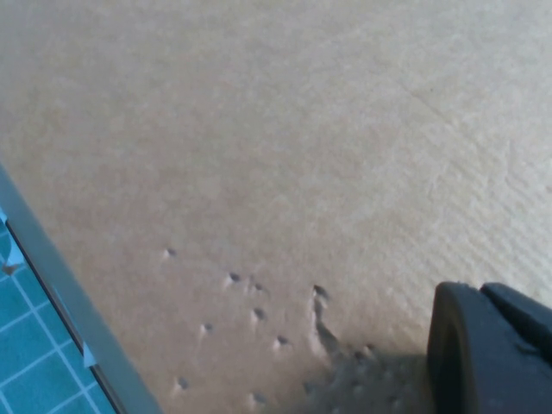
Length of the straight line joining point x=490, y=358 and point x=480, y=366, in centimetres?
0.4 cm
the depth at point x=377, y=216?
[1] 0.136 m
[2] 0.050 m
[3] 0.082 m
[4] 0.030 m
1
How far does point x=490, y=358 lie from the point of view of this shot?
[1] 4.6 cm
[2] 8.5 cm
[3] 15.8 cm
2
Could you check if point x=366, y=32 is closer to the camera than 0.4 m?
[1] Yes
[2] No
1
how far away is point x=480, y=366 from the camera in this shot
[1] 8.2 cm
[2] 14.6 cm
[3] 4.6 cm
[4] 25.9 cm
1
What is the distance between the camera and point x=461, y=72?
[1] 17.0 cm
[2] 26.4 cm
1
